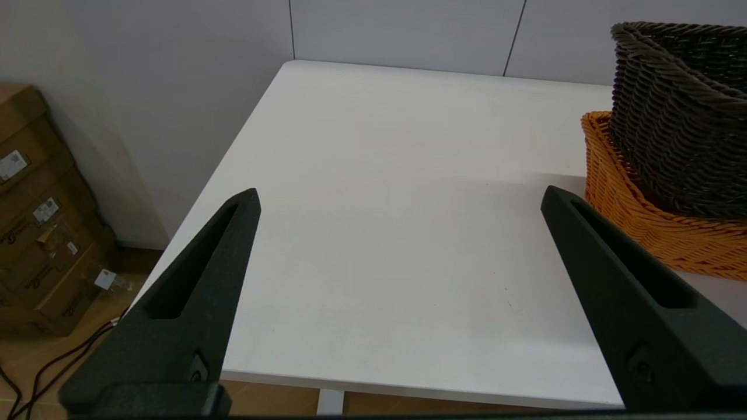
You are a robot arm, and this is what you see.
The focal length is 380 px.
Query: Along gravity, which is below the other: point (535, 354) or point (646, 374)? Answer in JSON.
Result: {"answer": "point (535, 354)"}
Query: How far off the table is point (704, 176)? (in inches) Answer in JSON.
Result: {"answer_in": 4.7}
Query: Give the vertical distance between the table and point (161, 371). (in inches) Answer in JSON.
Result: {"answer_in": 8.6}
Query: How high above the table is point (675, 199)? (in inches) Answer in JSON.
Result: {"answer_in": 3.6}
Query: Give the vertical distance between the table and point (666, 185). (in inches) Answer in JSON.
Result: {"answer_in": 3.9}
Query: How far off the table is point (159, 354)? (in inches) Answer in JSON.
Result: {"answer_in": 8.6}
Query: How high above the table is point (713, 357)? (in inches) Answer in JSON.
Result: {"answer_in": 8.8}
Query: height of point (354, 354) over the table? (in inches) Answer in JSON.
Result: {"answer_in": 0.0}
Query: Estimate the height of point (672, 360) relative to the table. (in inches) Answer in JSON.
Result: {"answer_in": 8.6}
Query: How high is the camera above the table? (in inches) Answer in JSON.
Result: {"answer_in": 11.1}
